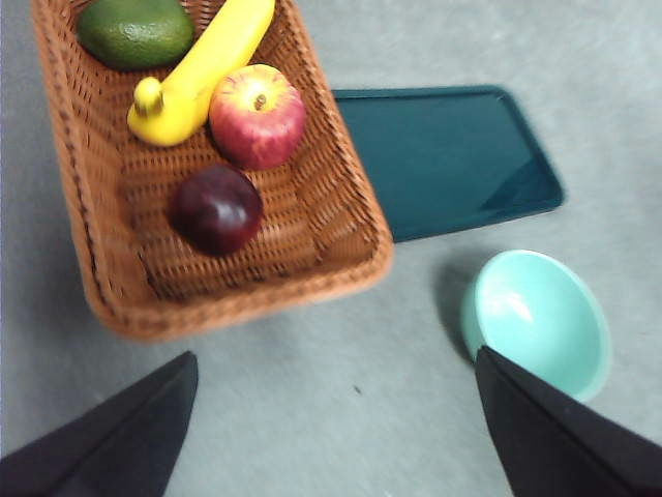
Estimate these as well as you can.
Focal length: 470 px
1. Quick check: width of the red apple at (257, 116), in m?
0.069 m
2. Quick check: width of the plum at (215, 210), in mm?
Somewhere near 55 mm.
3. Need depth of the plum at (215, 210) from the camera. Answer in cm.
That's 29.5 cm.
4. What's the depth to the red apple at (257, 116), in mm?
Roughly 327 mm from the viewpoint.
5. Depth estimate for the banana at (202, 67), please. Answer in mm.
It's about 347 mm away.
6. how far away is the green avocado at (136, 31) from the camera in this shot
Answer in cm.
Close to 34.3 cm.
